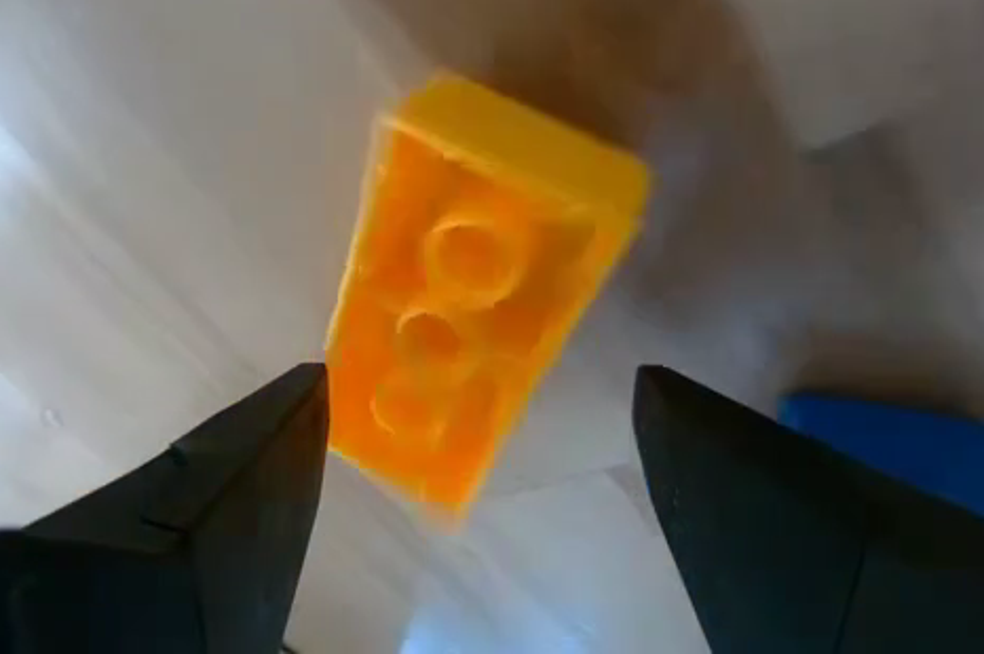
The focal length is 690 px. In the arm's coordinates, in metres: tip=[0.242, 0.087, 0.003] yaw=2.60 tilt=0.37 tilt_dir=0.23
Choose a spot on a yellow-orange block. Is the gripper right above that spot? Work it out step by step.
Yellow-orange block: pixel (469, 296)
Going straight down, the gripper lands at: (494, 400)
Error right in the image ≈ -0.003 m
Error up in the image ≈ 0.026 m
Image right, in the arm's axes = (cos(yaw), sin(yaw)) = (cos(2.60), sin(2.60)) = (-0.857, 0.516)
Image up, in the arm's axes = (-sin(yaw), cos(yaw)) = (-0.516, -0.857)
Move = error right × image right + error up × image up = -0.003 × (-0.857, 0.516) + 0.026 × (-0.516, -0.857) = (-0.011, -0.024) m
Goal = tip + move = (0.242, 0.087) + (-0.011, -0.024) = (0.231, 0.063) m
Length of the move = √((-0.011)² + (-0.024)²) = 0.026 m
Lined up (within 0.02 m)? 0.026 ≥ 0.02, so no
